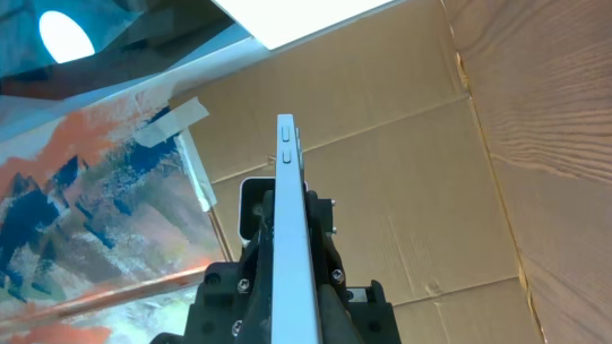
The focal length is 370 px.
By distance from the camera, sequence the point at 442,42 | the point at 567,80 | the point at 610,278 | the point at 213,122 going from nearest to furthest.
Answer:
the point at 567,80, the point at 610,278, the point at 442,42, the point at 213,122

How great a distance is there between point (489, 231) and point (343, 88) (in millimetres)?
412

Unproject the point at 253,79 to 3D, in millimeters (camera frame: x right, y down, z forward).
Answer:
(-112, -197, 789)

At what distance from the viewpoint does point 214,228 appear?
844mm

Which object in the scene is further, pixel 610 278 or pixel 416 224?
pixel 416 224

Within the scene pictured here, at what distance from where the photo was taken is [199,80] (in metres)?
0.801

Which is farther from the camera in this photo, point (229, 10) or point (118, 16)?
point (118, 16)

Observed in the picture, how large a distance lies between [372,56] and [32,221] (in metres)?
0.928

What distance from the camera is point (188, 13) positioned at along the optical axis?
0.763 m

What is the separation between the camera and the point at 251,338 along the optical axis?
68 millimetres

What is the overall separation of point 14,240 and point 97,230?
0.256m

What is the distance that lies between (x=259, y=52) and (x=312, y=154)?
242 mm

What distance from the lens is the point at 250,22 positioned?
626 mm

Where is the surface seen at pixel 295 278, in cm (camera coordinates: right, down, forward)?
(-0.2, 2.2, 7.6)

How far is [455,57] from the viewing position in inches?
28.78

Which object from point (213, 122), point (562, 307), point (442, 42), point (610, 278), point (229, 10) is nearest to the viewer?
point (610, 278)

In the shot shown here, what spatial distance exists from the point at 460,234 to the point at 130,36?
0.813 metres

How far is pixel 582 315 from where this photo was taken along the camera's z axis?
54.9cm

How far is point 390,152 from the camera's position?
0.768m

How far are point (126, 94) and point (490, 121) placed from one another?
75.9 centimetres

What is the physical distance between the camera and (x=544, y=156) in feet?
1.674

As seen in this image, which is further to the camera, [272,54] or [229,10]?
[272,54]

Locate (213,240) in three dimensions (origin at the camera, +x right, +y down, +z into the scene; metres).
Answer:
(-0.218, 0.161, 0.848)
